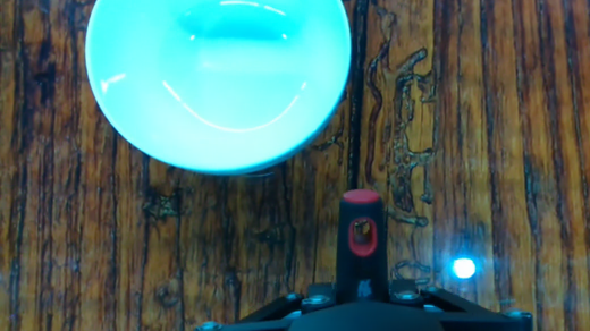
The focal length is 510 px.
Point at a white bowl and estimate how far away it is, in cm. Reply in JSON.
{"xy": [218, 39], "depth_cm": 36.7}
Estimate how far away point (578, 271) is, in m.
0.374
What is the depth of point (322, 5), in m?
0.329
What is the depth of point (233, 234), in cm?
36.0
